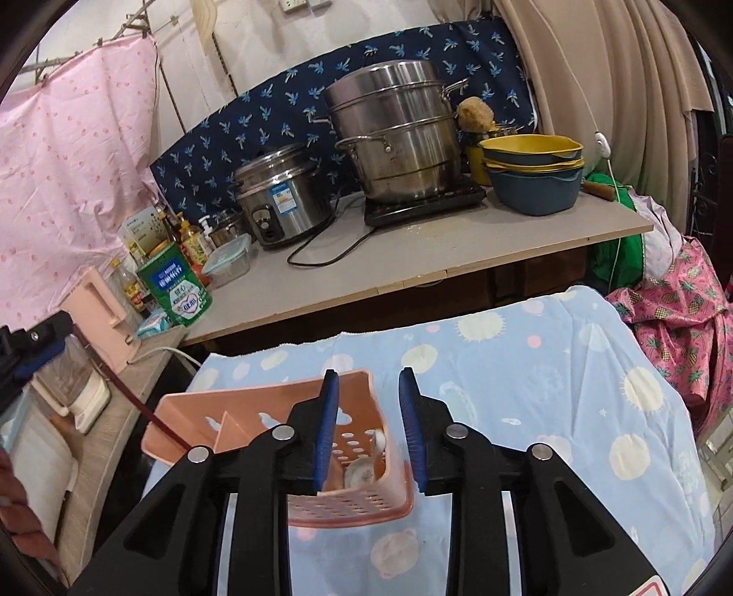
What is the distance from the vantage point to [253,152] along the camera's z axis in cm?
84.0

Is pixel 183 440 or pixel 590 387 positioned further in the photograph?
pixel 590 387

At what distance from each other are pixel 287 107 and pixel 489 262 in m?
0.808

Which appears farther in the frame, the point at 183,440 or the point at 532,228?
the point at 532,228

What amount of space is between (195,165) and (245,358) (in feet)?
2.907

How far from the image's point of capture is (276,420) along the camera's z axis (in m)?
0.200

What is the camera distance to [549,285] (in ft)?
1.904

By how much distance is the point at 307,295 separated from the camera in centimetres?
50.9

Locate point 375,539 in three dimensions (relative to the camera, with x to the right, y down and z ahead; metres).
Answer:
(0.006, 0.201, 0.187)

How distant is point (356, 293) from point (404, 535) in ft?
1.183

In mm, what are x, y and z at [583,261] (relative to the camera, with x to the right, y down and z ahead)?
(526, -114, 541)

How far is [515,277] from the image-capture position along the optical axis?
23.29 inches

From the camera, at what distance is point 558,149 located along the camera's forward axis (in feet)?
1.520

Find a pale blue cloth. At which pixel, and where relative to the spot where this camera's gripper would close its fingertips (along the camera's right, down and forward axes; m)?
[527,367], offset (0.178, 0.030, 0.150)

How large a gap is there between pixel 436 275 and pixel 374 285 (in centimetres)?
10.1

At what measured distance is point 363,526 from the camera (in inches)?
7.85

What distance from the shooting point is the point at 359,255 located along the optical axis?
1.874 feet

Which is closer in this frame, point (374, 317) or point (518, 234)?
point (518, 234)
